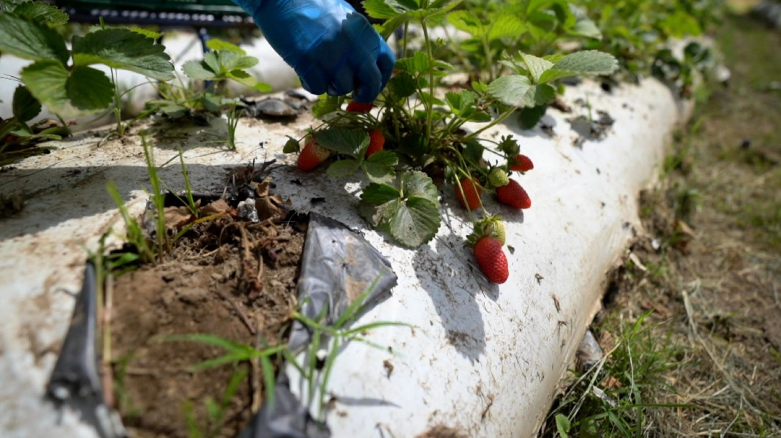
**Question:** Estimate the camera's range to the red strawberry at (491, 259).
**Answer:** 556 millimetres

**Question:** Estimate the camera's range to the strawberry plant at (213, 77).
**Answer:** 651 millimetres

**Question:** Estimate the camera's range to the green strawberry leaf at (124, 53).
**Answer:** 500 millimetres

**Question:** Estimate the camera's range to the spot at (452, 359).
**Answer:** 499 millimetres

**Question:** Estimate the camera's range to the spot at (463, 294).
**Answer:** 545 millimetres

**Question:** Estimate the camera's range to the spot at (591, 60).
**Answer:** 557 millimetres

